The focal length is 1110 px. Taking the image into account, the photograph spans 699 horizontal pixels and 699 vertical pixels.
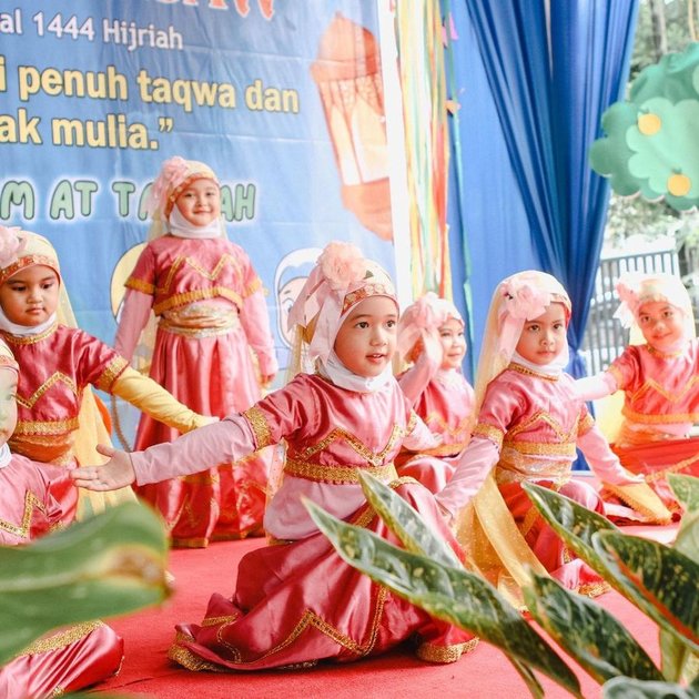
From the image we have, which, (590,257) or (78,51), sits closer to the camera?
(78,51)

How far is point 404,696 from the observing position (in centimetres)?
238

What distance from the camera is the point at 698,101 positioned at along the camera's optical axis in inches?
40.4

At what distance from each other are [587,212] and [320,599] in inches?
169

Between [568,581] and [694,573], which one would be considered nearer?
[694,573]

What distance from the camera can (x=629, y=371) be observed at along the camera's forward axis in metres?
4.64

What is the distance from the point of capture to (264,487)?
465 cm

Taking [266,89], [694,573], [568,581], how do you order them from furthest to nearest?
[266,89]
[568,581]
[694,573]

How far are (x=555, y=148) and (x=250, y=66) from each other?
2019mm

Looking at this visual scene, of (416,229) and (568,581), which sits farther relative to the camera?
(416,229)

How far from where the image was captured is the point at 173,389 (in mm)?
4492

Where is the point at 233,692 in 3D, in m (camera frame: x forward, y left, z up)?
(2.44, 0.25, -0.75)

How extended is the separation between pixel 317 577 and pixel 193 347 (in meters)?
2.02

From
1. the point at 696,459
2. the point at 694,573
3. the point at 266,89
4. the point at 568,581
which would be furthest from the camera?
the point at 266,89

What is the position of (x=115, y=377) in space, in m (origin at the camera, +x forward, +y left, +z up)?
(3.26, 0.68, -0.08)

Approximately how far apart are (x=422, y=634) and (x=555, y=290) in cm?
115

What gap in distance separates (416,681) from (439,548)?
189 centimetres

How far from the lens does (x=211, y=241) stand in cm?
450

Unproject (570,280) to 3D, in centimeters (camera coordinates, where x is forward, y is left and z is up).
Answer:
(645, -128, 40)

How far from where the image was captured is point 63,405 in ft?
10.7

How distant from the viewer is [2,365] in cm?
238

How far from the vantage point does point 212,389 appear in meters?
4.55

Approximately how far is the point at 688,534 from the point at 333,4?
5.55m
